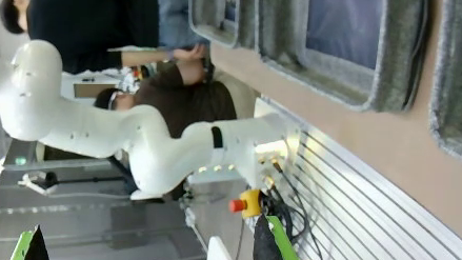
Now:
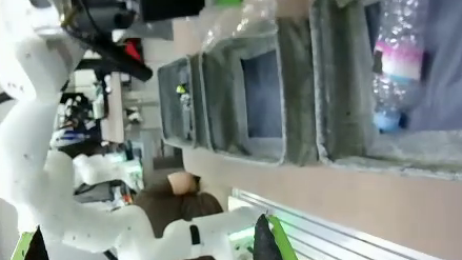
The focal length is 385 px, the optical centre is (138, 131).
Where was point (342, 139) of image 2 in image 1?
[452, 106]
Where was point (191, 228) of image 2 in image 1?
[212, 130]
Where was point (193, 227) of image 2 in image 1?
[215, 129]
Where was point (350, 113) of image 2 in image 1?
out of view
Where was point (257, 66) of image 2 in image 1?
out of view
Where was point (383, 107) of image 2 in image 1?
out of view
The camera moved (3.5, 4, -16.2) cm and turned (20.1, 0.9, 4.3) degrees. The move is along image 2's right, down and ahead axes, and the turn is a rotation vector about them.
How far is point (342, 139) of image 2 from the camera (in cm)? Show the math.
In image 1: (452, 106)
Lens distortion: too large to triangulate
Depth by eye ≈ 43.3 cm
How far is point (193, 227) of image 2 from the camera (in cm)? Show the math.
In image 1: (215, 129)
Lens distortion: small
Corrected for the turn = (215, 129) rotated by (-20.1, -0.9, -4.3) degrees = (218, 263)
Disparity in y = 263 - 227 = 36 px
Pixels from centre = 263 - 131 = 132 px
Depth = (focal length * move down - pixels from centre * move ahead) / disparity = (385 * 4 - 132 * (-16.2)) / 36 = (1540 - (-2138.4)) / 36 = 3678.4 / 36 = 102.2 cm
